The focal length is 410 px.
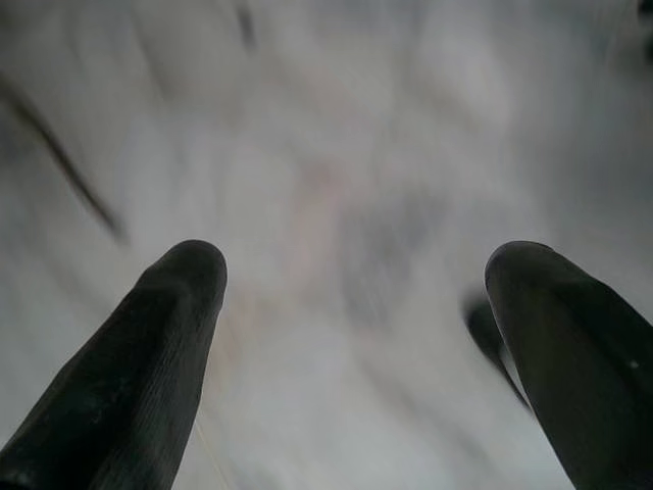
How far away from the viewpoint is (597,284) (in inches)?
3.05

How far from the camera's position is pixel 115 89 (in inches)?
30.76

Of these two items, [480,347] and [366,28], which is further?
[366,28]

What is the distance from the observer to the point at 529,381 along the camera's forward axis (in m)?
0.08

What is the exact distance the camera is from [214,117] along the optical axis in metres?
0.74

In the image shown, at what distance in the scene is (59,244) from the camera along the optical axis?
0.80 meters

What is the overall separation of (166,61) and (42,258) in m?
0.46

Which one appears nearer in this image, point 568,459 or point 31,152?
point 568,459

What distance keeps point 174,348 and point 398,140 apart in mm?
608

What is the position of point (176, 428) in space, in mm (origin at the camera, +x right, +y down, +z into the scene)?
(-28, 33, 75)

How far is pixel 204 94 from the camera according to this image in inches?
29.38

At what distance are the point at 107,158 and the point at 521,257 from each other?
2.820ft

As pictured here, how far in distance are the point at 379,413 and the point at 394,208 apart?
0.30 meters

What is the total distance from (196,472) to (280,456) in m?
0.15

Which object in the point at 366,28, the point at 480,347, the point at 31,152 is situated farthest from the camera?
the point at 31,152

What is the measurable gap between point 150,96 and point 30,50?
30.9cm

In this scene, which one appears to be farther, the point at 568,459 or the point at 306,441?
the point at 306,441

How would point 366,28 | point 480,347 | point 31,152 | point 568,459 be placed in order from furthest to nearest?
1. point 31,152
2. point 366,28
3. point 480,347
4. point 568,459

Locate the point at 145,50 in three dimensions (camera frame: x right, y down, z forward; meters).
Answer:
(-0.352, -0.378, 0.770)

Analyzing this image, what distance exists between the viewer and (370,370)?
1.982 ft

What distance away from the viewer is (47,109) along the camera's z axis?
0.82 metres

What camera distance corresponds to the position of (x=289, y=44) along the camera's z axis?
0.73 meters

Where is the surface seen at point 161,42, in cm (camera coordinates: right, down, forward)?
(-31.8, -39.0, 76.4)
